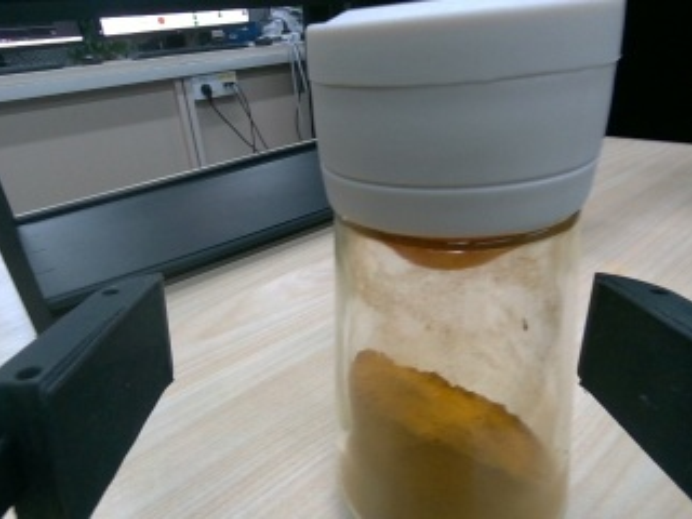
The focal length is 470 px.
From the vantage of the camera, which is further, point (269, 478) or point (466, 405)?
point (269, 478)

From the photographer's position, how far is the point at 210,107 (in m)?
1.540

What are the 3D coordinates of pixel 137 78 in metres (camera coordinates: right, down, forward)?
(-0.604, -0.523, 1.341)

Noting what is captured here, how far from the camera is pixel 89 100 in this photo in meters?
1.307

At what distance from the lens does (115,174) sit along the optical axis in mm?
1416

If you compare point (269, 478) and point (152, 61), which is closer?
point (269, 478)

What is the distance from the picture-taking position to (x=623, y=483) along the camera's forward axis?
0.123 metres

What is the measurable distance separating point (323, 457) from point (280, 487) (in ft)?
0.050

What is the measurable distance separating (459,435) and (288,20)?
1.947m

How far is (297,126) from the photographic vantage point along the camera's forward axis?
5.867 ft

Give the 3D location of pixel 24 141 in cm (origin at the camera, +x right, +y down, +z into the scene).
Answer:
(-86.7, -31.8, 124.0)

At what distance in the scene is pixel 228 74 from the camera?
1.538m

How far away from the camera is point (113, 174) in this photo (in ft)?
4.634

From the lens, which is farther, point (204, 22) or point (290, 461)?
point (204, 22)

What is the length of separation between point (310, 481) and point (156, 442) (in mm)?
52

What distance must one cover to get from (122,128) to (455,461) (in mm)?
1532

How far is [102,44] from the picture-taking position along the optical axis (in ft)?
5.138

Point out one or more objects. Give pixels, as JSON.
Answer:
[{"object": "jar", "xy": [457, 325]}]
